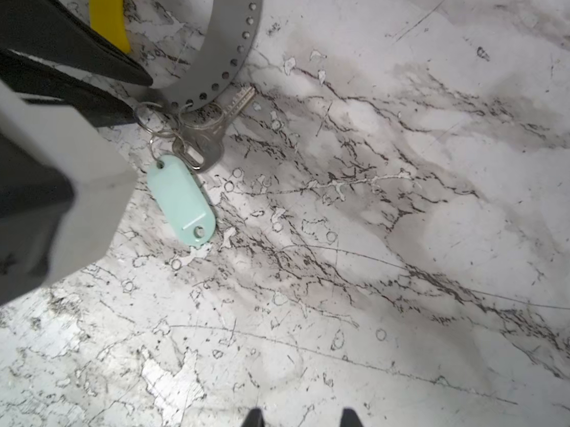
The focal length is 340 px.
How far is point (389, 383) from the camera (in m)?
0.17
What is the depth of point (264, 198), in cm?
18.3
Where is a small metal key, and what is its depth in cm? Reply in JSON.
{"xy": [201, 139], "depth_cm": 18.6}
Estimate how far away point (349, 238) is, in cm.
18.1
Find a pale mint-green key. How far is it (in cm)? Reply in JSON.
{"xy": [174, 188], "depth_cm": 18.0}
